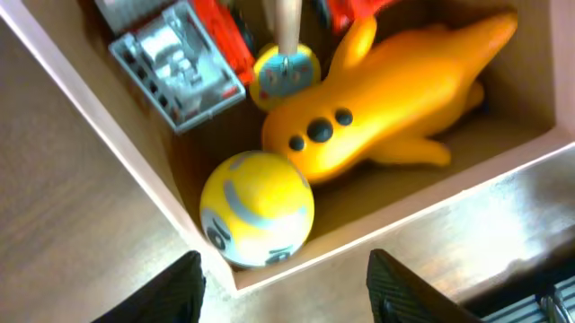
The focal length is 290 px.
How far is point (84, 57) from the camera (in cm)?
11.2
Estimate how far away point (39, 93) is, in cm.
19.9
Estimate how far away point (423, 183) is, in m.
0.152
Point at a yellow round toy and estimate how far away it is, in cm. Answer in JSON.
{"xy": [256, 203], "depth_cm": 12.9}
